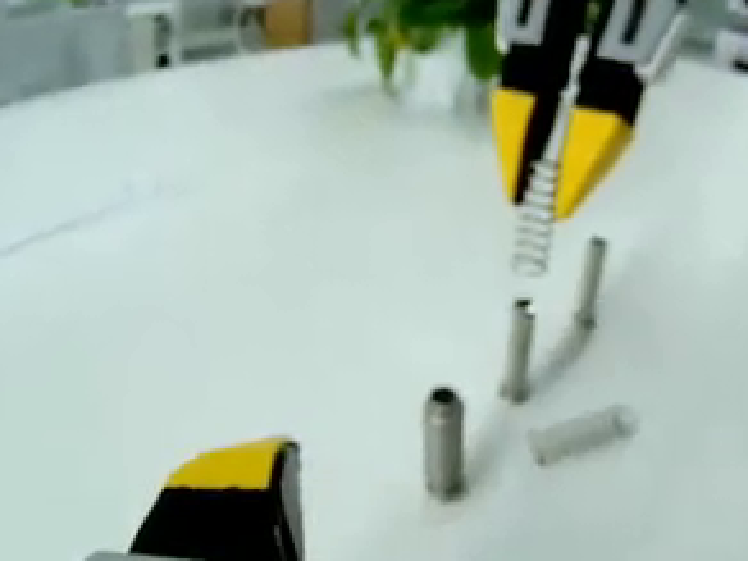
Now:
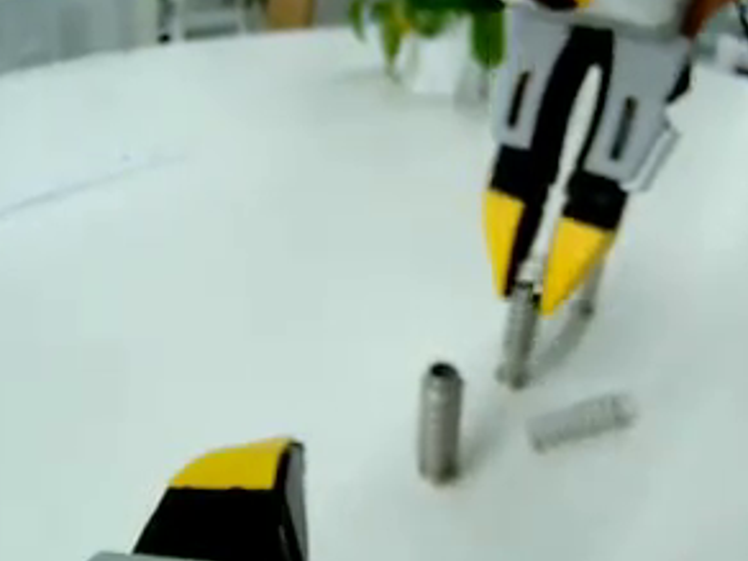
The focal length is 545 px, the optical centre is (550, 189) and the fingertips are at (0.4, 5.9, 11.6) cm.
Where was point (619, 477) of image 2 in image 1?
[623, 489]
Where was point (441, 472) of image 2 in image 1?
[447, 490]
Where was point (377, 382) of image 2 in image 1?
[381, 407]
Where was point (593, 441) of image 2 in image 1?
[596, 454]
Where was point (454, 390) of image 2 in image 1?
[456, 414]
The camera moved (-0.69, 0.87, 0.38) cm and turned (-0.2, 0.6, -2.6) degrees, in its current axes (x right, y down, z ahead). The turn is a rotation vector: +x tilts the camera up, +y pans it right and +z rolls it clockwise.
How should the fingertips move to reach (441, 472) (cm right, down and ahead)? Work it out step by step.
In image 1: (447, 490)
Lens distortion: too large to triangulate
Depth ≈ 20.0 cm
Right of the camera ≈ -4.5 cm
Down from the camera ≈ 11.7 cm
Offset = (right, down, depth) - fingertips = (-4.5, 11.7, 20.0) - (0.4, 5.9, 11.6) = (-4.9, 5.8, 8.4) cm
If I closed now, would that point be between the fingertips? no
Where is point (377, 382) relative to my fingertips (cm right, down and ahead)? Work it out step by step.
In image 1: (381, 407)
Lens distortion: too large to triangulate
Depth ≈ 24.5 cm
Right of the camera ≈ -8.4 cm
Down from the camera ≈ 9.4 cm
Offset = (right, down, depth) - fingertips = (-8.4, 9.4, 24.5) - (0.4, 5.9, 11.6) = (-8.8, 3.5, 12.9) cm
If I closed now, would that point be between the fingertips? no
